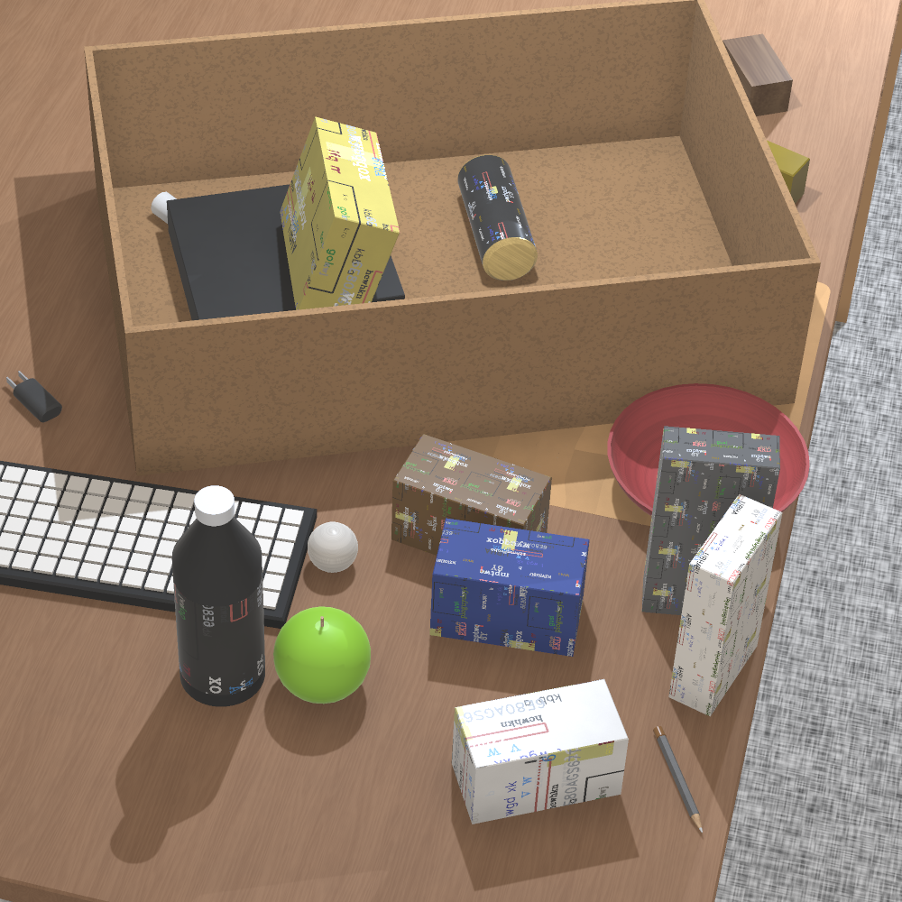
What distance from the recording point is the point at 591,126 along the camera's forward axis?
2.493 m

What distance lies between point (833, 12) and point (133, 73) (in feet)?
2.650

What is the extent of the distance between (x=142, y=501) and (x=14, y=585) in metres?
0.134

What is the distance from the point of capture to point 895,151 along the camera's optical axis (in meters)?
3.611

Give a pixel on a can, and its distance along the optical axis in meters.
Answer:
(497, 217), 2.342 meters

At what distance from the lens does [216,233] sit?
2.330 meters

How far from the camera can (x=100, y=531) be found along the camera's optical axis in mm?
2094

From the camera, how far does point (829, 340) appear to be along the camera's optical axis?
7.611ft

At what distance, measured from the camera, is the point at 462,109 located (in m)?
2.446

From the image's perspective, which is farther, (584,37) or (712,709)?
(584,37)

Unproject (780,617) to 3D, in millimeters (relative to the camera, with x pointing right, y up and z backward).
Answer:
(396, -200, -2970)

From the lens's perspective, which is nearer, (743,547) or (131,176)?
(743,547)

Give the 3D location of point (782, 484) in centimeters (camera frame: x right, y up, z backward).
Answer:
(29.0, -3.0, -216.2)

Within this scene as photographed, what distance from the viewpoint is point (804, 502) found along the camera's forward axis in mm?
3105

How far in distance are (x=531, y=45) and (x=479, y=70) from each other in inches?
2.23

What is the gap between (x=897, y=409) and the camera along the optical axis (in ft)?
10.598

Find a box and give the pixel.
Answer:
(338, 217)

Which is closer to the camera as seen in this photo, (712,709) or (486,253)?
(712,709)

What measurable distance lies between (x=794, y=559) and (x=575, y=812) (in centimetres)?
116.6
